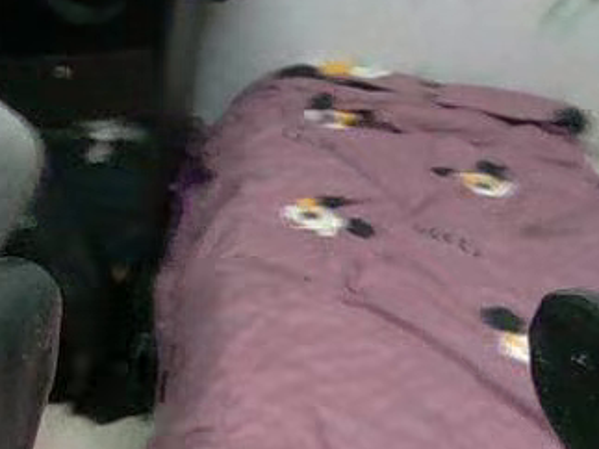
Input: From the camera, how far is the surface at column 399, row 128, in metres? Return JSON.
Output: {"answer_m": 1.349}
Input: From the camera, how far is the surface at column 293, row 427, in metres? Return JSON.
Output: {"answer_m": 0.623}
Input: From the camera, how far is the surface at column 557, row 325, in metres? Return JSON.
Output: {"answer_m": 0.101}
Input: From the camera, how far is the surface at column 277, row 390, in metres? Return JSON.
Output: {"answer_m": 0.661}
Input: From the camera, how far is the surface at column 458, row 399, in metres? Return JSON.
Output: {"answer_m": 0.700}
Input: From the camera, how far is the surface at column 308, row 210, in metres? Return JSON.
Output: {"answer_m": 1.017}
